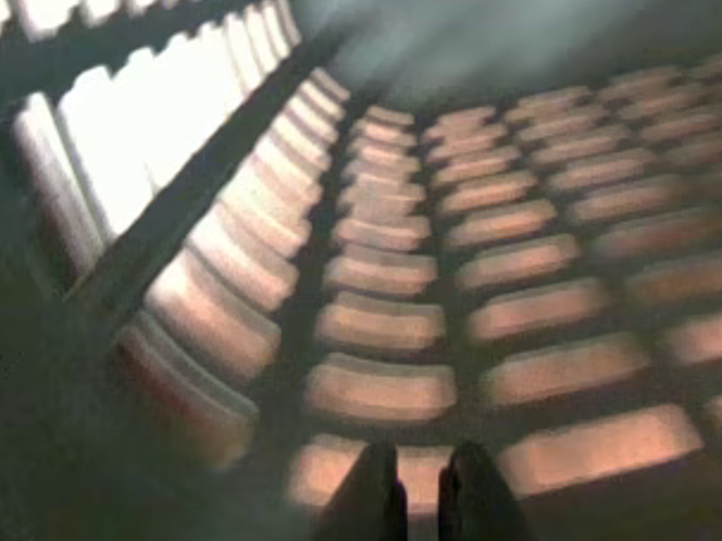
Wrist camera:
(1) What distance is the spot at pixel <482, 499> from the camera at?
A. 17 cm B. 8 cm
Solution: B
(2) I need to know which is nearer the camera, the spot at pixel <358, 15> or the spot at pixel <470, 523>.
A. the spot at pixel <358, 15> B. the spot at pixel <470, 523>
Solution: B
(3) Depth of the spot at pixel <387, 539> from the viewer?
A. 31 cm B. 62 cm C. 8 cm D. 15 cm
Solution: C
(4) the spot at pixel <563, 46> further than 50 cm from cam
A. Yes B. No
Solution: B
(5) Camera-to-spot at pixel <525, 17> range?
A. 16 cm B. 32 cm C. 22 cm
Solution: B
